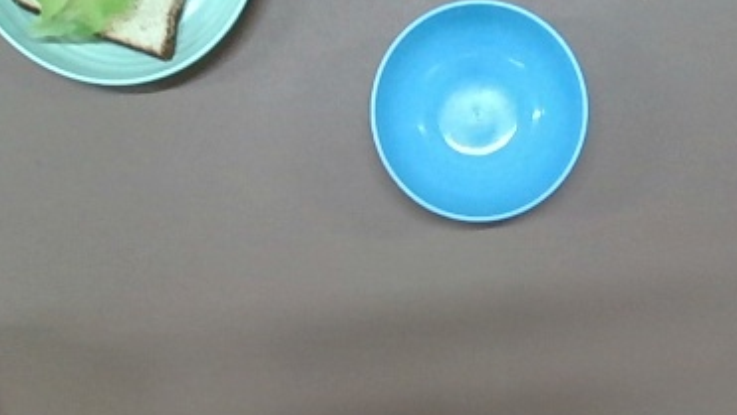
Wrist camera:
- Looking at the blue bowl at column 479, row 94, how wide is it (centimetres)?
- 13 cm
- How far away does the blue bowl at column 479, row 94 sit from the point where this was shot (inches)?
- 20 in
